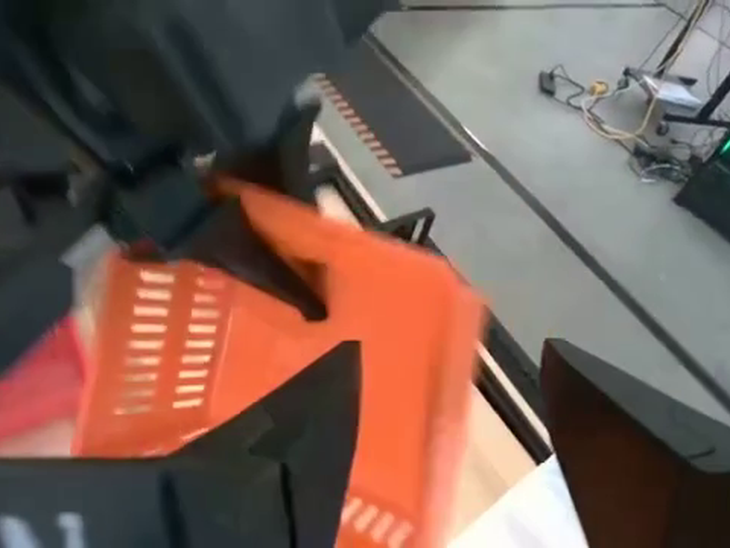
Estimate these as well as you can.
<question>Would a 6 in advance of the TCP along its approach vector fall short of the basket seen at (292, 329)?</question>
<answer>No.</answer>
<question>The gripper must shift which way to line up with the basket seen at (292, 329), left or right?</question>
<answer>Left, I think.</answer>
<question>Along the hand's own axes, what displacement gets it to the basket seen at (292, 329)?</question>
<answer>It's 2.5 in left, 1.9 in down and 4.3 in forward.</answer>
